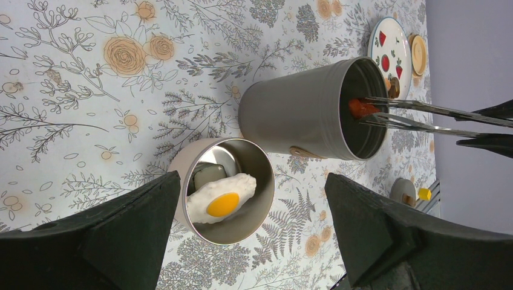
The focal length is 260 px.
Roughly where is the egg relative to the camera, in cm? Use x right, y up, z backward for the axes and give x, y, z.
-4.3, -5.6, -28.2

